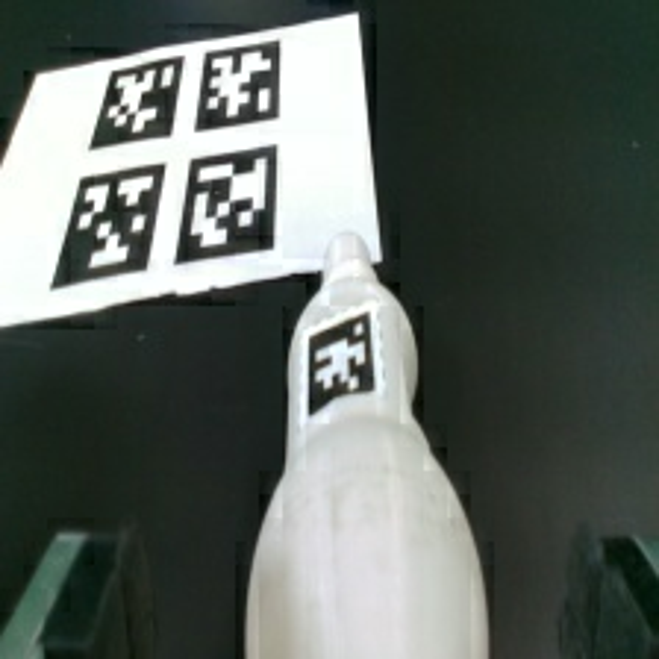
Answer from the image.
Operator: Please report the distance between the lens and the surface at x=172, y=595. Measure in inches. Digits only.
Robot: 6.3
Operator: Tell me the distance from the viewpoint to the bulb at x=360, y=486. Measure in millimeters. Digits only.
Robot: 101
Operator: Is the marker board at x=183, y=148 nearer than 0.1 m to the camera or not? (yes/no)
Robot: no
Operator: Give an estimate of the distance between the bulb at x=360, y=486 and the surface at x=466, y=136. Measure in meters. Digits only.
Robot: 0.172
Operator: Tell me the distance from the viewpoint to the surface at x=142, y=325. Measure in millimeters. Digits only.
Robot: 211
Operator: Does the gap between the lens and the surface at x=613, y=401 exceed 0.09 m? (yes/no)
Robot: yes
